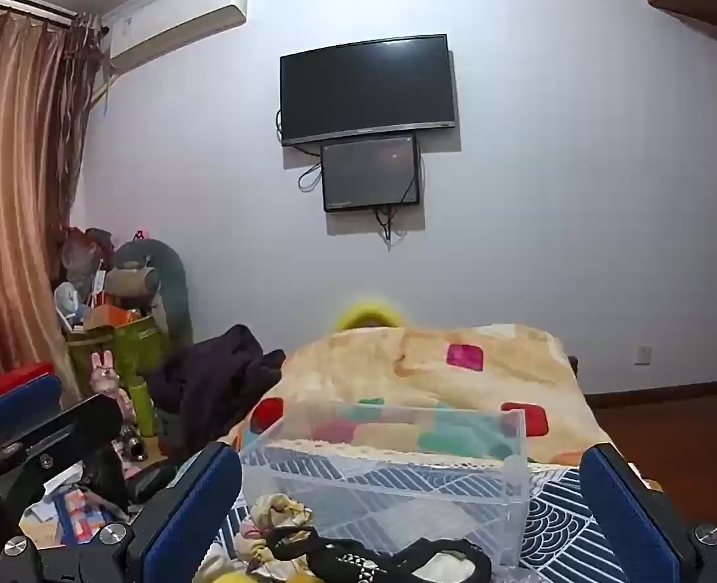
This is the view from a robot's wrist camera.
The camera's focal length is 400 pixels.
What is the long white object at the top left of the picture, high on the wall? It is a wall-mounted air conditioner.
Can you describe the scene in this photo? This is a bedroom with a bed under a colourful patterned blanket, and a clear plastic bin with some fabric items close to the camera. Two dark screens are mounted on the pale wall, one above the other. Curtains and a cluttered pile of belongings fill the left side, and parts of a gripper show at the edges.
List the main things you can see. Bed, blanket, clear plastic bin, fabric items, two screens, curtains, air conditioner, wall outlet, pink rabbit figure, gripper parts
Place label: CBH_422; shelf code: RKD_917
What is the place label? The place label is CBH_422.
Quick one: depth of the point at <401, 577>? 0.19 metres.
